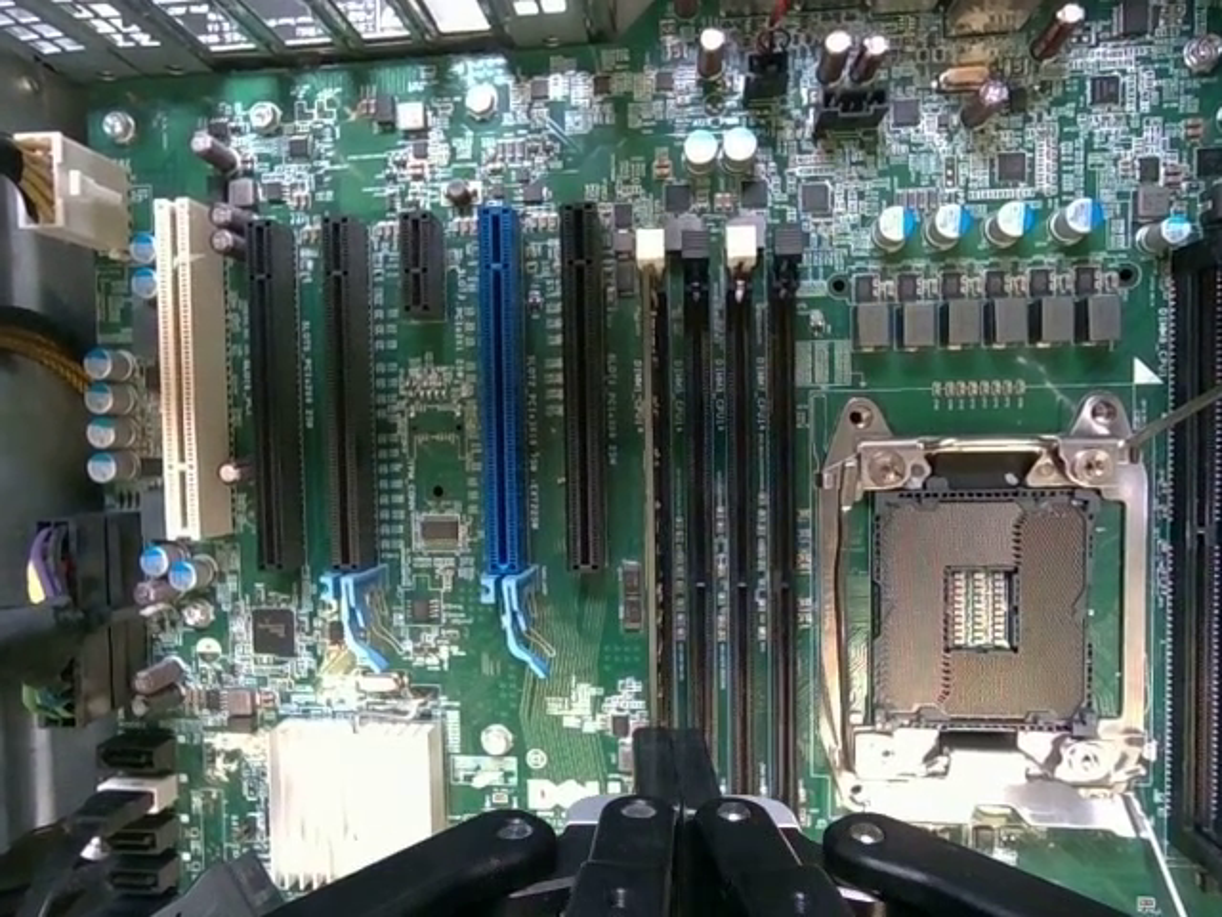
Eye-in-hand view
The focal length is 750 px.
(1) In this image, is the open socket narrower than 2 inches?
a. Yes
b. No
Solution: b. No
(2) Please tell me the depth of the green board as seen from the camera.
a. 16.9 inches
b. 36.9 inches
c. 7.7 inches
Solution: c. 7.7 inches
